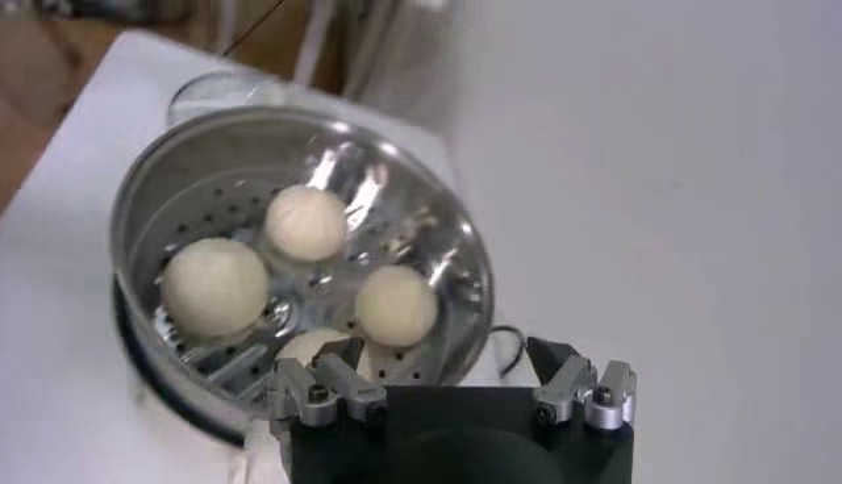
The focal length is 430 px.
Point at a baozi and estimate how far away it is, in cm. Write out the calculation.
Location: (305, 221)
Opposite edges: (265, 224), (346, 224)
Size in the image = 346 - 265 = 81 px
True size ~ 7.3 cm
Distance = focal length * true size / size in the image = 430 * 7.3 / 81 = 38.8 cm
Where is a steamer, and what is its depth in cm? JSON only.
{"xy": [158, 158], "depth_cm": 31.6}
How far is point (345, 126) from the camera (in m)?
0.436
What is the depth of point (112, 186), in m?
0.525
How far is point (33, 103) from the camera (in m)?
1.299
